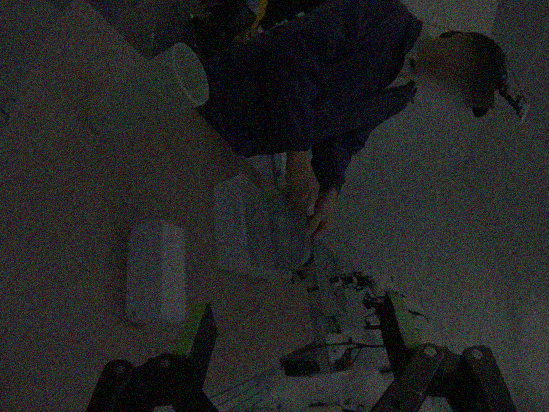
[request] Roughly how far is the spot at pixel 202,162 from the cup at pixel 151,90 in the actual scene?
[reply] 34.5 centimeters
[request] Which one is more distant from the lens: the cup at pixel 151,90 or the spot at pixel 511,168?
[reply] the spot at pixel 511,168
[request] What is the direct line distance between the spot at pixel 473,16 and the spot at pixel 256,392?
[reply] 334.5 centimeters
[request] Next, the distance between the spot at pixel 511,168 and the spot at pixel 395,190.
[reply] 148.7 centimeters
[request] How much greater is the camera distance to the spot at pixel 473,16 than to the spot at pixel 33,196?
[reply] 182.7 centimeters
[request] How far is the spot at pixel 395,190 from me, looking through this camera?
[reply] 354.8 centimeters
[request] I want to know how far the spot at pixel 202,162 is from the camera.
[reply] 67.8 centimeters
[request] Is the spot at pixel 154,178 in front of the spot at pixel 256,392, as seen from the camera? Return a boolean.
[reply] true
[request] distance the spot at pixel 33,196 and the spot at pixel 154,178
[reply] 24.3 centimeters
